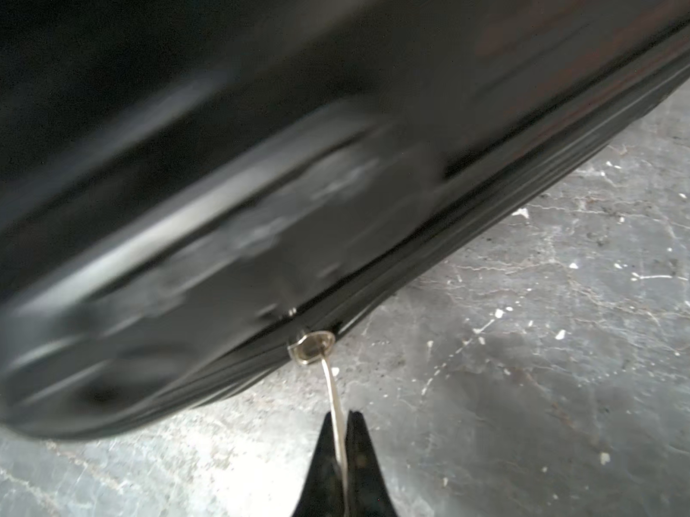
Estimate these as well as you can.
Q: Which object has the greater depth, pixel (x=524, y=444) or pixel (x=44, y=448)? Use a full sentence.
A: Of pixel (x=524, y=444) and pixel (x=44, y=448), the camera is farther from pixel (x=44, y=448).
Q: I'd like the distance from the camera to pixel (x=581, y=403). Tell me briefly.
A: The image puts pixel (x=581, y=403) at a depth of 16.5 centimetres.
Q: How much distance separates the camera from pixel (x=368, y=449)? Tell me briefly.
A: Pixel (x=368, y=449) has a depth from the camera of 7.5 centimetres.
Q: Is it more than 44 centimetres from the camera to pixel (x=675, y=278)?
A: no
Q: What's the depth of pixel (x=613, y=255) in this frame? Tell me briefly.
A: Pixel (x=613, y=255) lies at roughly 18.9 centimetres from the camera.
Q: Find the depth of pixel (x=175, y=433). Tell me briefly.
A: Looking through the camera, pixel (x=175, y=433) is about 18.7 centimetres away.
